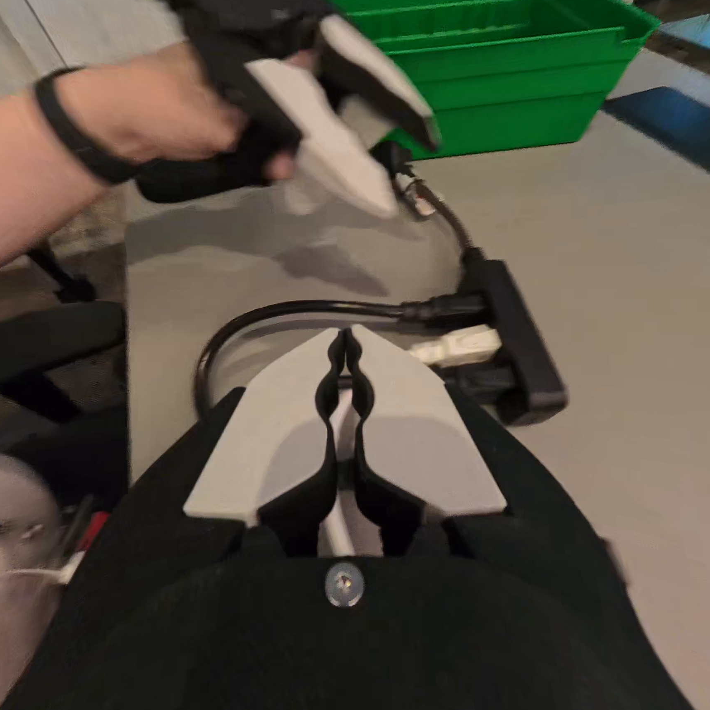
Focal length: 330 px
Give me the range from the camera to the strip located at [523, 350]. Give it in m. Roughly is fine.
0.20 metres.

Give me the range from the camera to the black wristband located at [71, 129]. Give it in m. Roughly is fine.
0.20 metres.

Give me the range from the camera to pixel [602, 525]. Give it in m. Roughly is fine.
0.19 metres.

